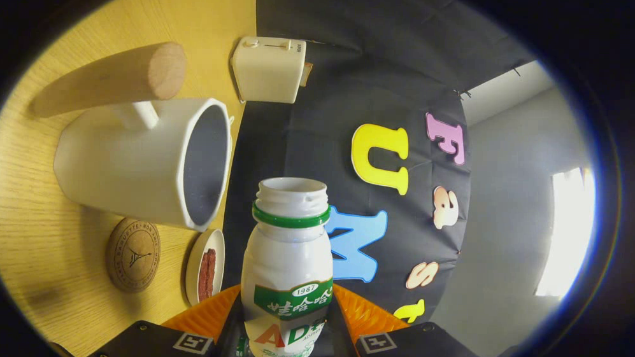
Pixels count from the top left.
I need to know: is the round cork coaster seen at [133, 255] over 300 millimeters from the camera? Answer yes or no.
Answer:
no
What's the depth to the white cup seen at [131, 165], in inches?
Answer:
2.3 inches
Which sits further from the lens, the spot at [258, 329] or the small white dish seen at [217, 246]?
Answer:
the small white dish seen at [217, 246]
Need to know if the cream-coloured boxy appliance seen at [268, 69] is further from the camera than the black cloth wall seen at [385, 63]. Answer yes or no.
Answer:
no
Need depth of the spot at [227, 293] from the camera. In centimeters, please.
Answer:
10.5 centimeters
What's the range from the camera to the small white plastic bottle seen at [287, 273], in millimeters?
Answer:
88 millimeters
